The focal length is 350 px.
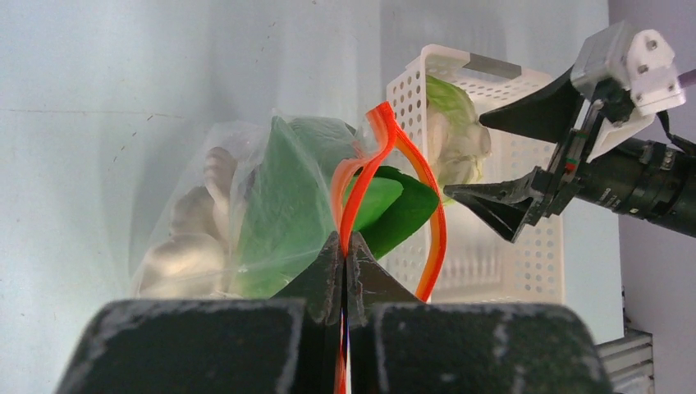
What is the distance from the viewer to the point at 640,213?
263mm

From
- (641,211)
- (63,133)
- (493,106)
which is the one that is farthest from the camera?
(493,106)

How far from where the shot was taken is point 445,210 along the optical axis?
450mm

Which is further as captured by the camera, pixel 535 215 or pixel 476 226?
pixel 476 226

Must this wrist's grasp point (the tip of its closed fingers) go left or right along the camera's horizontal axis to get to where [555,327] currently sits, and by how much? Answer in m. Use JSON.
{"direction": "right", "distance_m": 0.021}

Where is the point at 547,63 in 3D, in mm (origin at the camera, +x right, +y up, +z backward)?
(318, 216, -565)

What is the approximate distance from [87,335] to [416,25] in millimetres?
491

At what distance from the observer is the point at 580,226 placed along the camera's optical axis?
58.0 centimetres

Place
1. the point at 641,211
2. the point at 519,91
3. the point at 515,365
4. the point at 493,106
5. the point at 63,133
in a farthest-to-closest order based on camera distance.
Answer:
the point at 493,106
the point at 519,91
the point at 63,133
the point at 641,211
the point at 515,365

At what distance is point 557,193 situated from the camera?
10.66 inches

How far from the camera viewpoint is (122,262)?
0.297 metres

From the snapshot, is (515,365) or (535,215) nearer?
(515,365)

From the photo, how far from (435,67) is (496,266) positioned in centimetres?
27.7

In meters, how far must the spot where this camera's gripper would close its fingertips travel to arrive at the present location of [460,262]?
0.346

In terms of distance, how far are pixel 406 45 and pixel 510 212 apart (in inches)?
9.96

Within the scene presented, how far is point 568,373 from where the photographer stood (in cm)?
3.0

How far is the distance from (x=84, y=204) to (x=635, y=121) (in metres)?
0.401

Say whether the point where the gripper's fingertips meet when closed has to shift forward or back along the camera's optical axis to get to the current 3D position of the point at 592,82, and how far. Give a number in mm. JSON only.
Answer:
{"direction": "forward", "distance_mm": 59}

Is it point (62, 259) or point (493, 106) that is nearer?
point (62, 259)

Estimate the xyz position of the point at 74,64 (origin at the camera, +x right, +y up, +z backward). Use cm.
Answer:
(-22.9, 11.0, -28.9)

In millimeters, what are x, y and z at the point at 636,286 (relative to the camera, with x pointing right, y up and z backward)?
(552, -172, -675)

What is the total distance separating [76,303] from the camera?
0.282 m

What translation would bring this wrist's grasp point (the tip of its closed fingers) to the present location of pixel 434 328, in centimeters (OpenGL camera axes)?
(0.9, 0.7, 11.7)

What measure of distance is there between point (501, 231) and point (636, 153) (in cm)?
11.7

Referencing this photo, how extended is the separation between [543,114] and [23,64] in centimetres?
44.0

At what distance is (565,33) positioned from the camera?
593 millimetres

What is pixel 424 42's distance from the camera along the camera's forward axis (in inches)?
17.91
